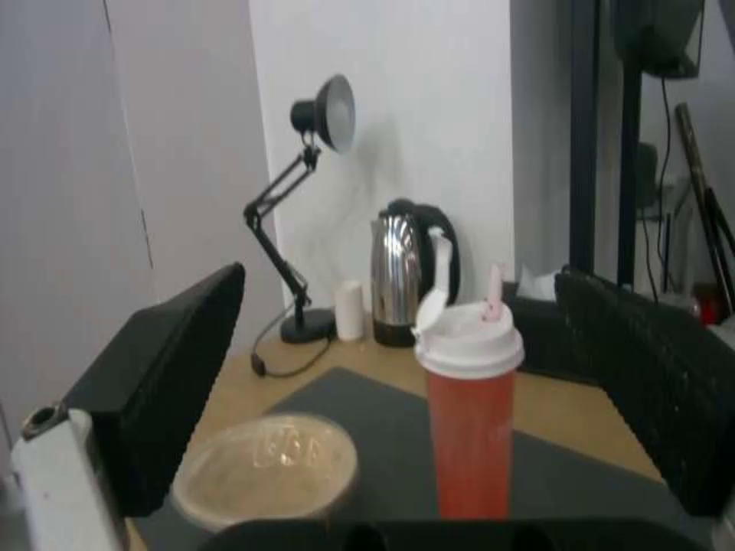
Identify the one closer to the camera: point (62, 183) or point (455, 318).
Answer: Point (455, 318).
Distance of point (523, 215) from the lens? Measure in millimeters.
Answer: 759 mm.
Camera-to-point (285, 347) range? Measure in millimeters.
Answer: 895 mm.
